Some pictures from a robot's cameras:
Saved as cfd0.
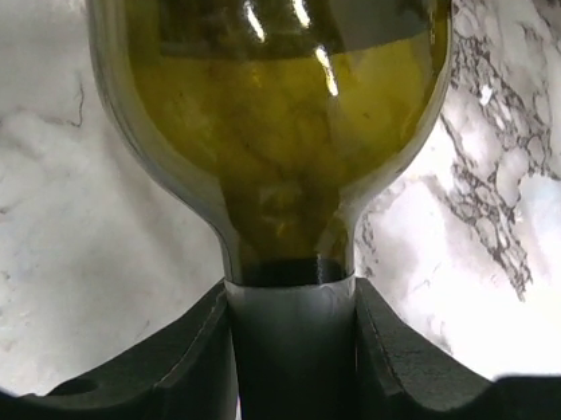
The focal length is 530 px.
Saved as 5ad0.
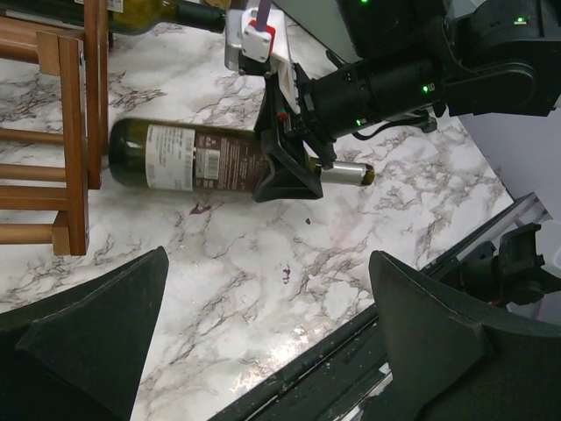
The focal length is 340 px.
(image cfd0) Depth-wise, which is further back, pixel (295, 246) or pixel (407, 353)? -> Pixel (295, 246).
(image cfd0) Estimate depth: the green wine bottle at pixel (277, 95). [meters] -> 0.096 m.
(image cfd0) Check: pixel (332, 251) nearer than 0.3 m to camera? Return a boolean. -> True
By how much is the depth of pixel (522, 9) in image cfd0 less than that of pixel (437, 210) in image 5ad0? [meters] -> 0.364 m.
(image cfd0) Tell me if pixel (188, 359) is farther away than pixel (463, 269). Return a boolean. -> False
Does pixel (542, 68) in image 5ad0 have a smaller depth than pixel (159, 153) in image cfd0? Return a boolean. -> False
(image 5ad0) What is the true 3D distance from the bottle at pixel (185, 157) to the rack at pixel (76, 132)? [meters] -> 0.149 m.
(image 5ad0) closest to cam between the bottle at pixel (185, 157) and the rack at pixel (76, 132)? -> The rack.
